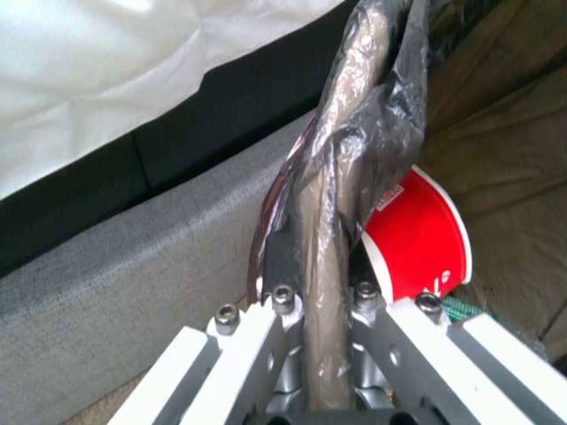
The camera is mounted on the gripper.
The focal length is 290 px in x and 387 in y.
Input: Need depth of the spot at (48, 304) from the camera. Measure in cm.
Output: approx. 25 centimeters
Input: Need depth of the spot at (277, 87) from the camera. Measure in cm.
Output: approx. 33 centimeters
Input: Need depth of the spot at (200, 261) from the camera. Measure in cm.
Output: approx. 33 centimeters
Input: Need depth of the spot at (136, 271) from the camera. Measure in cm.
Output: approx. 28 centimeters
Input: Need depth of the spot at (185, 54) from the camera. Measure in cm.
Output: approx. 20 centimeters
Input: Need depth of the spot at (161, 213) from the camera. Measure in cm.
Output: approx. 29 centimeters
